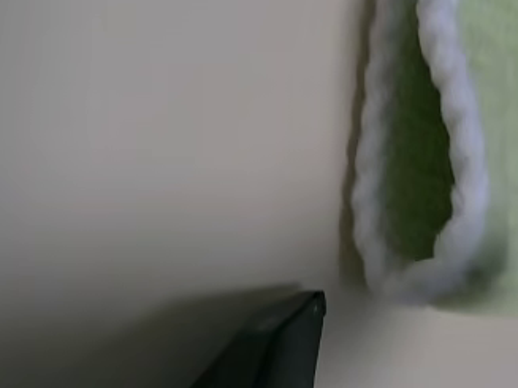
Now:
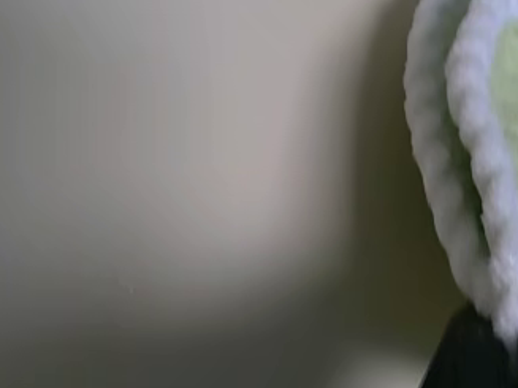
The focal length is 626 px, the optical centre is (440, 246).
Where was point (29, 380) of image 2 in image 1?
out of view
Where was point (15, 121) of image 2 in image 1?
out of view
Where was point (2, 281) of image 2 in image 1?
out of view
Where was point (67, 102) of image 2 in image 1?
out of view
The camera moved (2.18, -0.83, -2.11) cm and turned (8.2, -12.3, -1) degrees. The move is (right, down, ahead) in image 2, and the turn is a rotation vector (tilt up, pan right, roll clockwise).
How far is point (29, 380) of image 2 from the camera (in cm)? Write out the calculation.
Same point in image 1: out of view, so can't triangulate
Depth by eye ≈ 12.0 cm
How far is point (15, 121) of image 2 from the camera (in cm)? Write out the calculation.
Same point in image 1: out of view, so can't triangulate
Depth by eye ≈ 12.1 cm
